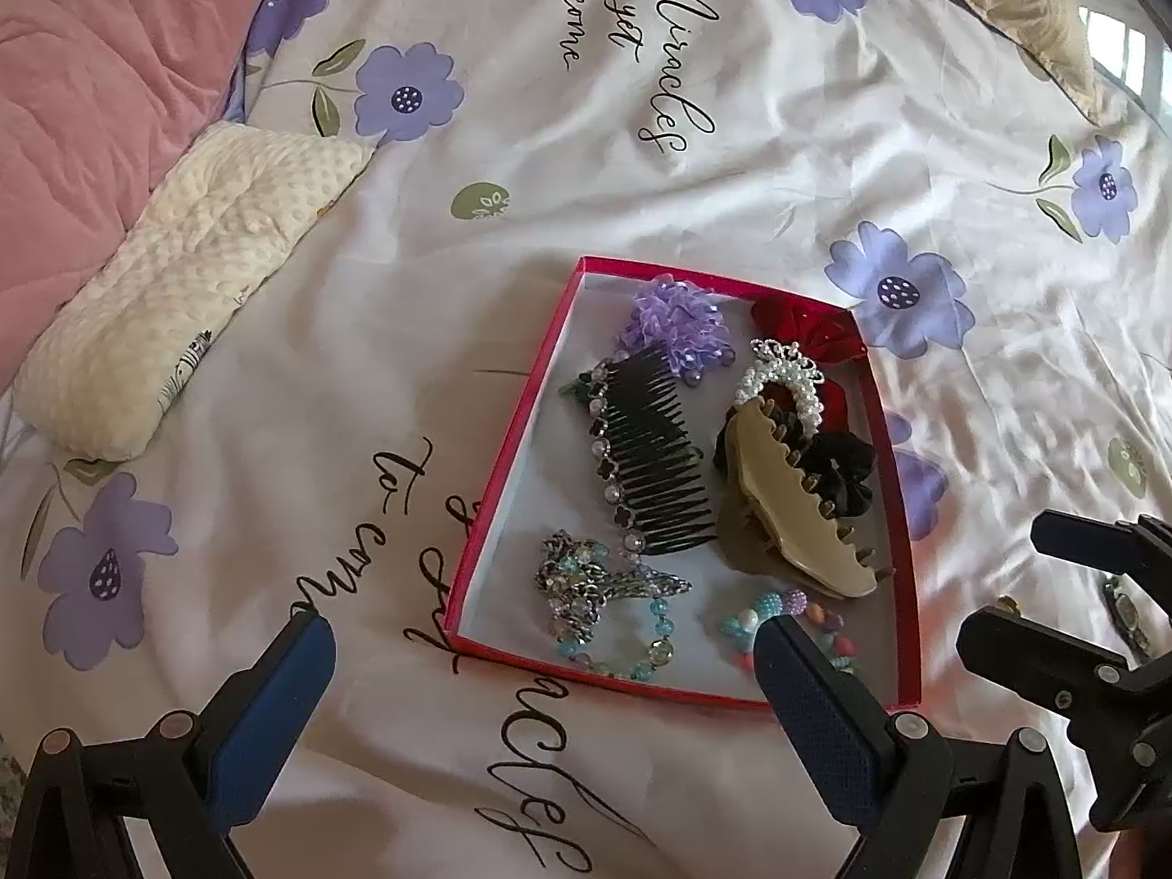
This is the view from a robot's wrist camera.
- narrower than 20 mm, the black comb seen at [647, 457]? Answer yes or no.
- No
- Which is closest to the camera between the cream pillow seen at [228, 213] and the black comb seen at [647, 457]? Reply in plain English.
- Between the cream pillow seen at [228, 213] and the black comb seen at [647, 457], the one closer to the camera is the black comb.
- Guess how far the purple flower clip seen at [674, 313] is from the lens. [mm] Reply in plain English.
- The purple flower clip seen at [674, 313] has a depth from the camera of 304 mm.
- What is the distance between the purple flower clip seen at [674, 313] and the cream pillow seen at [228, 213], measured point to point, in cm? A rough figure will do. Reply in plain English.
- The 3D distance between the purple flower clip seen at [674, 313] and the cream pillow seen at [228, 213] comes to 45 cm.
